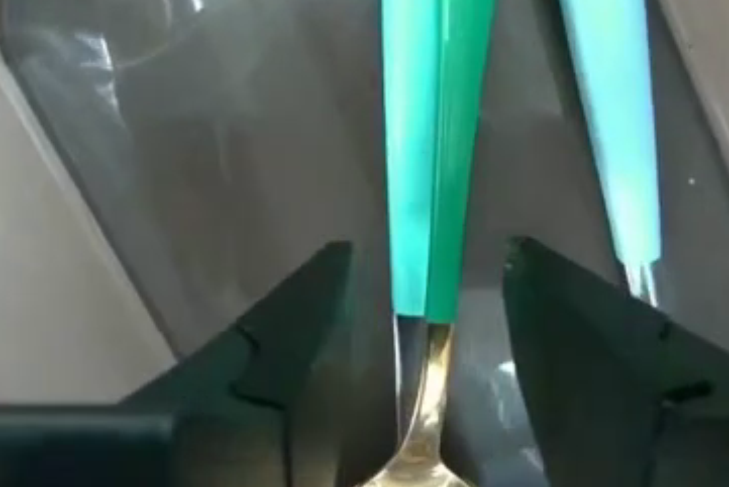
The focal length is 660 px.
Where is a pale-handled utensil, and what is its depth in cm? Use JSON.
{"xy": [604, 23], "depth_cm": 11.9}
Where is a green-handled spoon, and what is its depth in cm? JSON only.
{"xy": [471, 25], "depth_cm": 10.5}
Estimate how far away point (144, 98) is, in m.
0.128
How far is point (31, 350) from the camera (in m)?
0.134
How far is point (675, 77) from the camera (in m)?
0.133
